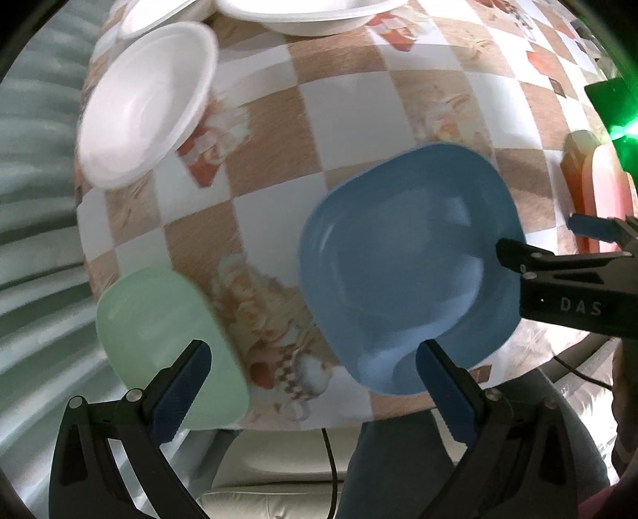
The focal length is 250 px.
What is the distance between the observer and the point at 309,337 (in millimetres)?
181

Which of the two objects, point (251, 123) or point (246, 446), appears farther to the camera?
point (246, 446)

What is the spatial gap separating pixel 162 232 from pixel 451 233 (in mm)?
223

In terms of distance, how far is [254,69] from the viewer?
134mm

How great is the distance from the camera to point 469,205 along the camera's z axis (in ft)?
0.470

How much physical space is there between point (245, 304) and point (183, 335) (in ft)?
0.231

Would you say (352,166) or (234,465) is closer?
(352,166)

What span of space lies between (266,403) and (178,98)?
0.910ft

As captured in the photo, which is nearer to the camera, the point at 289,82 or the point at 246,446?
the point at 289,82

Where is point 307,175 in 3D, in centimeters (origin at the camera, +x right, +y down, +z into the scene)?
(-0.5, -6.3, 15.3)

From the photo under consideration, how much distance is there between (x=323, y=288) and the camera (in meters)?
0.169

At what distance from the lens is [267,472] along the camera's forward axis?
52.9 cm

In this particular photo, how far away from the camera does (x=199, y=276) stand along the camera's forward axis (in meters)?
0.180

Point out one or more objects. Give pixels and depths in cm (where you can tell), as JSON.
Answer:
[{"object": "white bowl", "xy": [147, 104]}, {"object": "checked tablecloth", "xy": [271, 132], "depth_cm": 14.7}, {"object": "pale green plate", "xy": [167, 343], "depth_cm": 19.4}, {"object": "blue square plate", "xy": [406, 272], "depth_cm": 16.1}]

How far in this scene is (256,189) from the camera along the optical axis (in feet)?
0.522

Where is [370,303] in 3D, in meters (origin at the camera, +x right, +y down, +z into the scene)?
(0.039, 0.022, 0.169)

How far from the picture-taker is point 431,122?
134 millimetres

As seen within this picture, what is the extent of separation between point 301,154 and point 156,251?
143 millimetres
